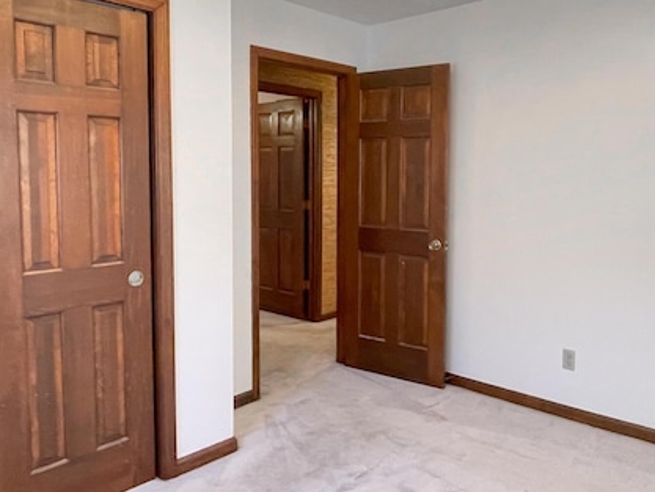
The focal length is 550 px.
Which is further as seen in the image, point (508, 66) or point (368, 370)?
point (368, 370)

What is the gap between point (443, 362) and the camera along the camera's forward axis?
3682mm

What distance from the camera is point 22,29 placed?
210cm

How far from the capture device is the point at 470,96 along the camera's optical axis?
11.4 ft

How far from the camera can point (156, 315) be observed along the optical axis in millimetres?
2577

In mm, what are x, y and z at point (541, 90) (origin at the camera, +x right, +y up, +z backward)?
(1287, 935, -3139)

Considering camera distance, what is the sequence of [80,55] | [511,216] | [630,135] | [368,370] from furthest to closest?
[368,370]
[511,216]
[630,135]
[80,55]

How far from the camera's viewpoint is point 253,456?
9.34ft

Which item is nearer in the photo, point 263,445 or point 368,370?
point 263,445

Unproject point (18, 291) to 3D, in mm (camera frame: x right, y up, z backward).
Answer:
(-1154, -163, -2188)

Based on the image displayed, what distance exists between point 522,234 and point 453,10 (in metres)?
1.56

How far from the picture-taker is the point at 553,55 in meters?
3.06

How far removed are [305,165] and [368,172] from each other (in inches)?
55.8

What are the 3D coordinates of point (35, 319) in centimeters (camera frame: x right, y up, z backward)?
(-112, -28, -225)

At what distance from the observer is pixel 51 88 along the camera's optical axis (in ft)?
7.13

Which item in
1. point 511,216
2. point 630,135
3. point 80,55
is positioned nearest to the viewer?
point 80,55

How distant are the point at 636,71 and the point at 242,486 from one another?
9.36ft

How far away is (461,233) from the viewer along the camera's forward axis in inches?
143

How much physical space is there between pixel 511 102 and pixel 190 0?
195cm

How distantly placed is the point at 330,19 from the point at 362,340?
2298mm

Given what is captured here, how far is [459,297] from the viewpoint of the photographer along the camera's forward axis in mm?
3680

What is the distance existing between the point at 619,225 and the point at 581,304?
50 centimetres
